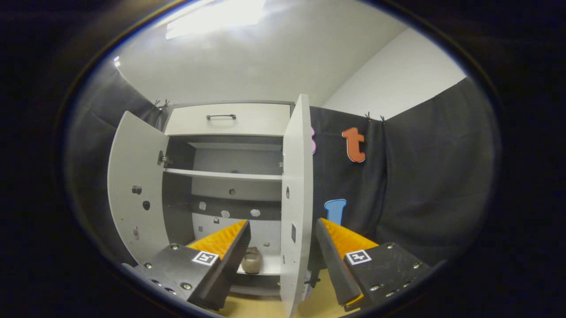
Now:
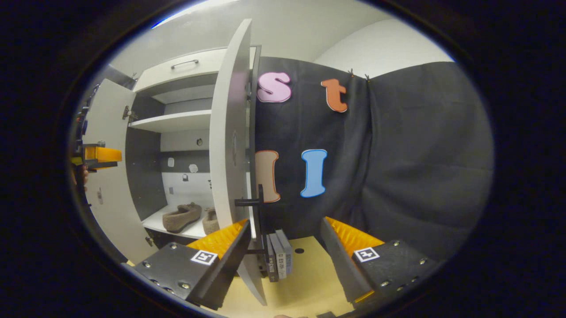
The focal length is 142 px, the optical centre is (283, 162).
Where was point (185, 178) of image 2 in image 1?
[216, 221]
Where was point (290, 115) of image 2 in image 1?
[315, 169]
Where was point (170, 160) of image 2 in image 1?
[202, 203]
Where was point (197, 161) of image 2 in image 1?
[229, 208]
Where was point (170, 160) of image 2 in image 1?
[202, 204]
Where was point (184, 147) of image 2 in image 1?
[216, 194]
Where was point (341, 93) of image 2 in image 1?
[360, 142]
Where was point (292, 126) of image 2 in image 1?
[317, 179]
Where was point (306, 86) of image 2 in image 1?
[329, 138]
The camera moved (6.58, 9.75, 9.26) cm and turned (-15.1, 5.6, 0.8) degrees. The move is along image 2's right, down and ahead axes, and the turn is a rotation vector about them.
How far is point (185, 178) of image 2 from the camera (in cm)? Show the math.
Same point in image 1: (216, 221)
Lens distortion: too large to triangulate
Estimated depth ≈ 56.4 cm
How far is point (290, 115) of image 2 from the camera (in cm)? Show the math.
Same point in image 1: (315, 169)
Lens distortion: too large to triangulate
Estimated depth ≈ 64.9 cm
